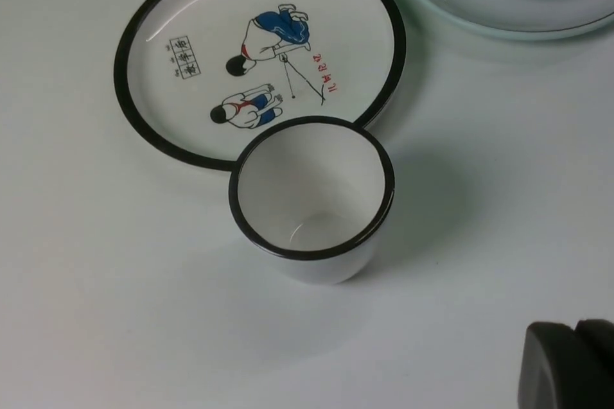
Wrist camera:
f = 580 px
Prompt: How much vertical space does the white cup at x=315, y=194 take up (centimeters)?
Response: 7.7 cm

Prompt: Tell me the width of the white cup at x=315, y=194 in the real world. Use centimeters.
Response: 7.5 cm

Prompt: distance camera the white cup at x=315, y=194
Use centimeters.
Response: 32.2 cm

